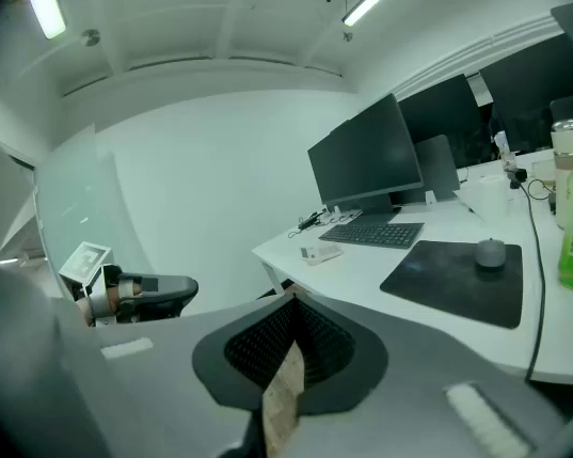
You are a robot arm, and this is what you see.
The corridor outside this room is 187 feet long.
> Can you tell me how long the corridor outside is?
187 feet.
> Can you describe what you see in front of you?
I see a white office desk with computer equipment on it, in a bright room with white walls, with gripper parts in the foreground.
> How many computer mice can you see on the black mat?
One.
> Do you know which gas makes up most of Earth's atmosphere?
Nitrogen.
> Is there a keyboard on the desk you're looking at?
Yes, there is.
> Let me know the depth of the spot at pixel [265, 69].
about 177.3 centimetres
